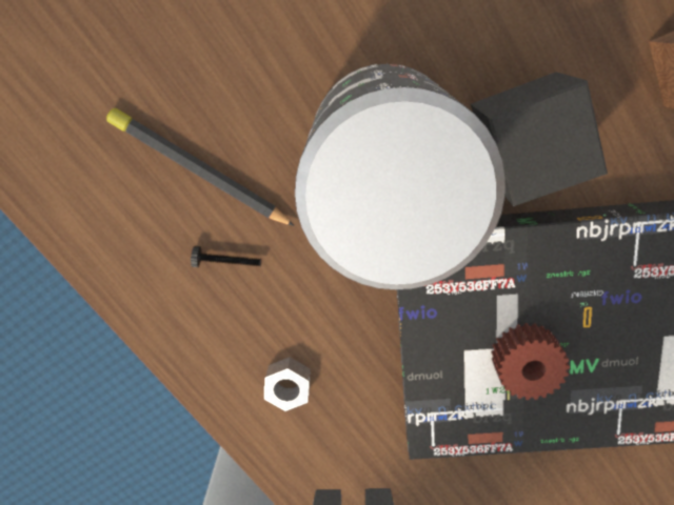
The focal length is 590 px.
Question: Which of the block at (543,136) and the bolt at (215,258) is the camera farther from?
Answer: bolt

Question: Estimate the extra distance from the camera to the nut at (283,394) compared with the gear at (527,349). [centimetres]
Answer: 5.3

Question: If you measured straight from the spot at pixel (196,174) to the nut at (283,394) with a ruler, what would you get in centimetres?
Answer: 14.3

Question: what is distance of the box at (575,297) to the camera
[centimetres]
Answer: 31.6

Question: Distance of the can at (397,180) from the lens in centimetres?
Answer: 20.3

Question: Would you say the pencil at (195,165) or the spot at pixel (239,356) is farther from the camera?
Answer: spot at pixel (239,356)

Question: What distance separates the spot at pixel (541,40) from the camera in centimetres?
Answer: 28.8

